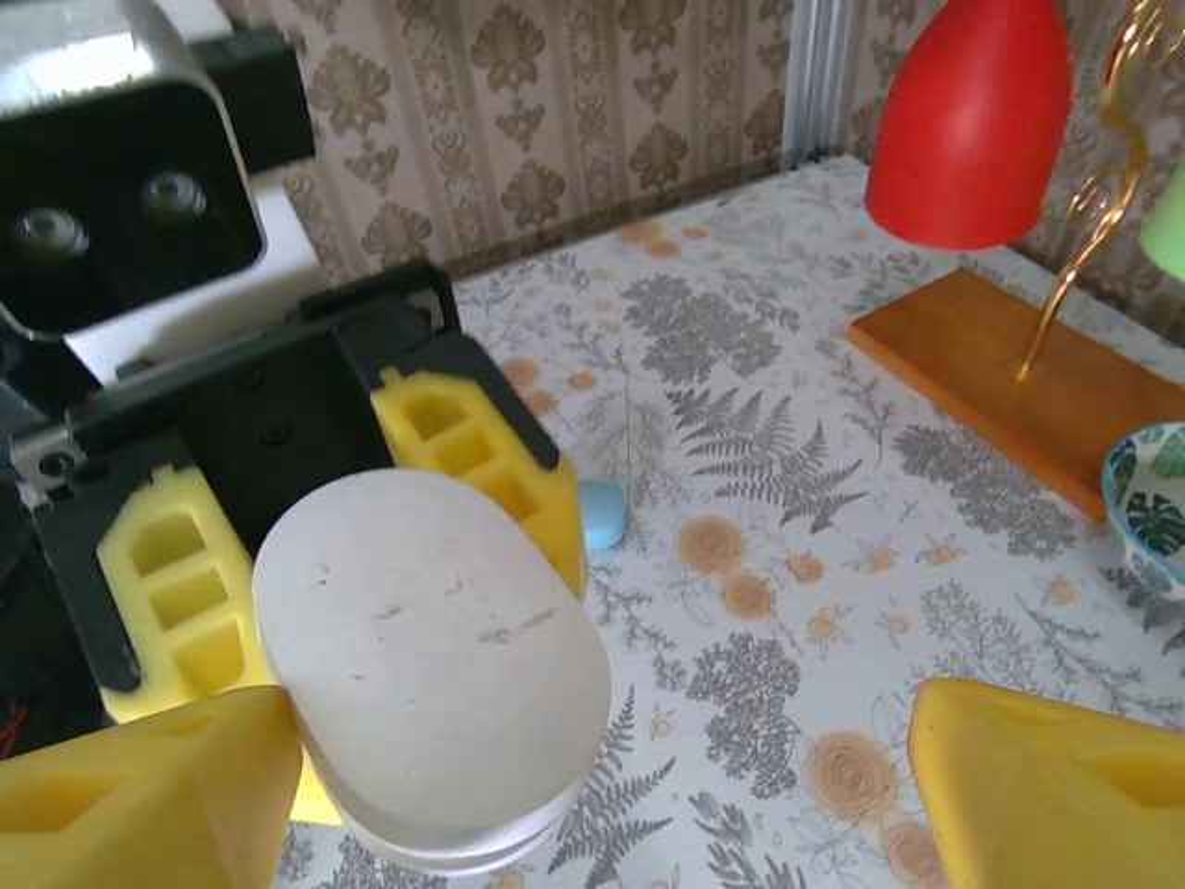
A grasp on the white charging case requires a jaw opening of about 0.039 m.
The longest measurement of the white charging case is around 0.059 m.
